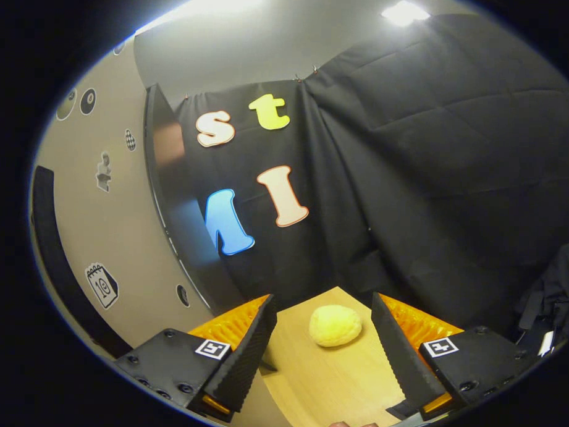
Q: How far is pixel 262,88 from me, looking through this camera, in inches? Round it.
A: 14 in
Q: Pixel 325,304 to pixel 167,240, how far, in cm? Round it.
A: 27 cm
